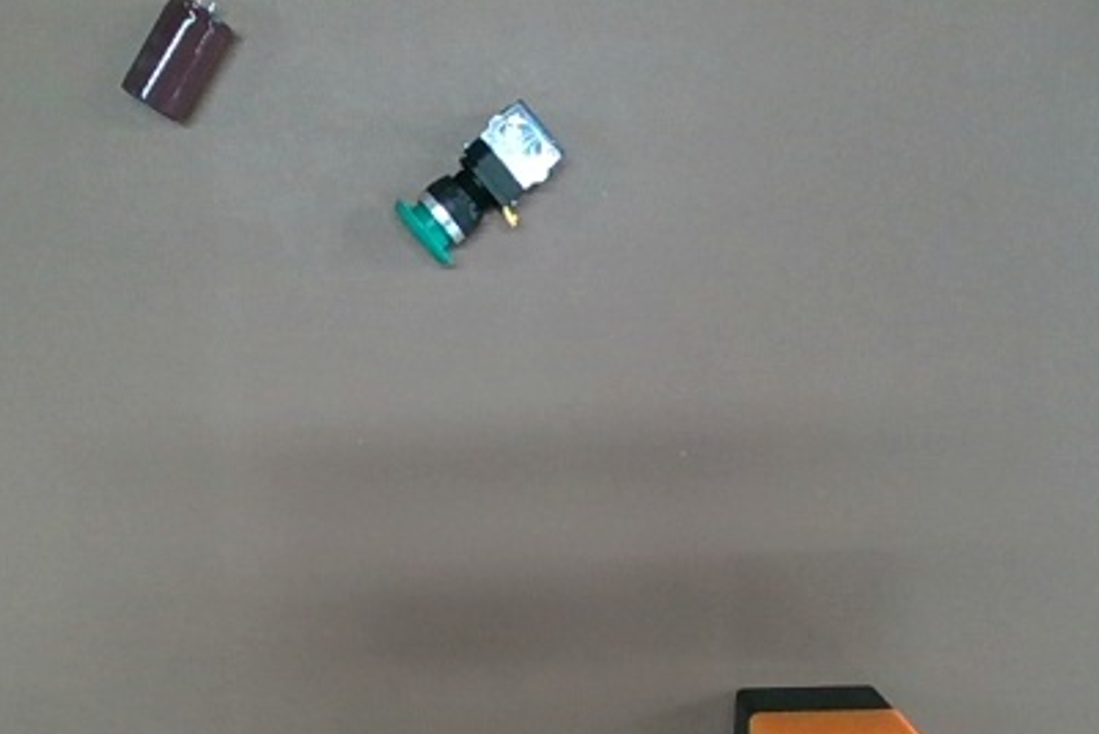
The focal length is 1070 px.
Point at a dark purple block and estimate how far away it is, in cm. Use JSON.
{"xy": [188, 45], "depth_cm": 48.2}
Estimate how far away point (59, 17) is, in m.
0.50
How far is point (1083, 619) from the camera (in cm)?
55.7
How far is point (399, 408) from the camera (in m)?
0.54
